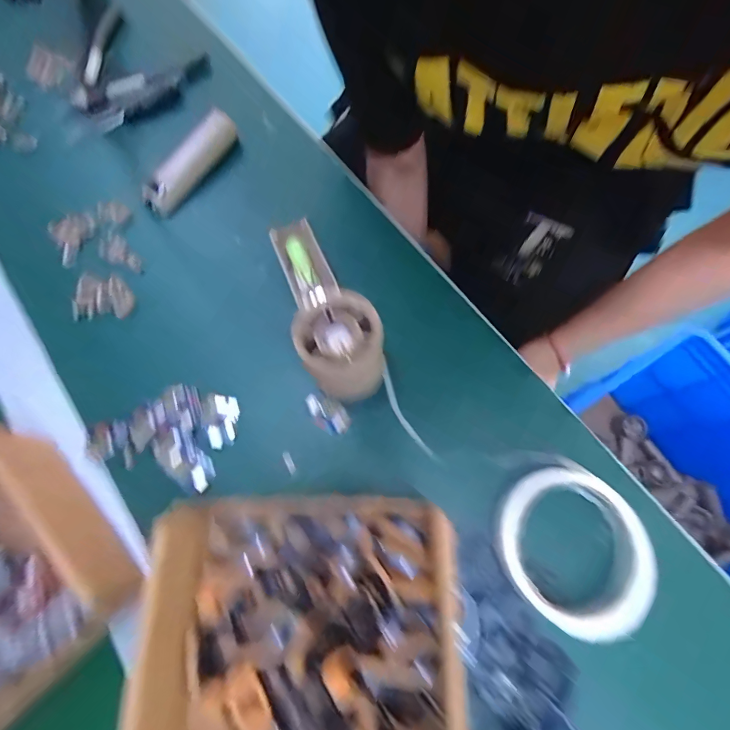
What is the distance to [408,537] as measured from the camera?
254mm

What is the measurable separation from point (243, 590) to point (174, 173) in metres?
0.347

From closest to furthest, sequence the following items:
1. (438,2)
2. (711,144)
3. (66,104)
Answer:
1. (711,144)
2. (438,2)
3. (66,104)

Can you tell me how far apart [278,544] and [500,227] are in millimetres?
435

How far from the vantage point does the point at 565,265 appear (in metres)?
0.481

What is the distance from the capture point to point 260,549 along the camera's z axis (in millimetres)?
254

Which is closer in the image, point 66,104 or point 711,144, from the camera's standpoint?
point 711,144

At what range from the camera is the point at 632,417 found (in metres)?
0.915

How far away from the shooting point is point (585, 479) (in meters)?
0.266

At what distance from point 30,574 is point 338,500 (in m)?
0.196

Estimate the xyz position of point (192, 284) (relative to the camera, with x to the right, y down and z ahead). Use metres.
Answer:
(-0.161, -0.075, 0.365)

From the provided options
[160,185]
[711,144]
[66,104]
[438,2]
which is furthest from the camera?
[66,104]

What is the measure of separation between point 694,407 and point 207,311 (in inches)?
35.70

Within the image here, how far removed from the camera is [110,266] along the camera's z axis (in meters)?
0.330

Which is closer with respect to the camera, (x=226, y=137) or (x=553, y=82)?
(x=553, y=82)

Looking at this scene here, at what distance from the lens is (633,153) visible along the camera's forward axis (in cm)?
28.2

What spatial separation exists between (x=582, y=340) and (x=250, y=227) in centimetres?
34.6

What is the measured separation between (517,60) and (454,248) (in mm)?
225

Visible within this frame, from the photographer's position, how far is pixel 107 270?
32.9cm

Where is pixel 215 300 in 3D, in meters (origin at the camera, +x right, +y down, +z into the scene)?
(-0.149, -0.065, 0.392)

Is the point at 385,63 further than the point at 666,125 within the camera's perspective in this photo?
Yes

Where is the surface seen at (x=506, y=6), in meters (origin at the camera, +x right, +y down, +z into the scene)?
(0.106, -0.268, 0.293)

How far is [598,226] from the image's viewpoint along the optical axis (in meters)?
0.448
